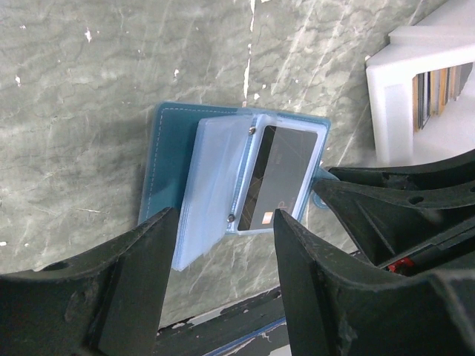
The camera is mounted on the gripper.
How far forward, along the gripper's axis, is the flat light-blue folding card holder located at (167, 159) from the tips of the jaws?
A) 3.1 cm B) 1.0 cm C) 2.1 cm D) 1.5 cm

A

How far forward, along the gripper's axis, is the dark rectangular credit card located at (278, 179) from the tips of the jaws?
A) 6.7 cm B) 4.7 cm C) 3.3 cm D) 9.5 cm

A

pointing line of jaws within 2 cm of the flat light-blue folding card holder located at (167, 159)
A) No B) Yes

A

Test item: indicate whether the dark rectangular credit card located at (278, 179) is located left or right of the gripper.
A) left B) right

B

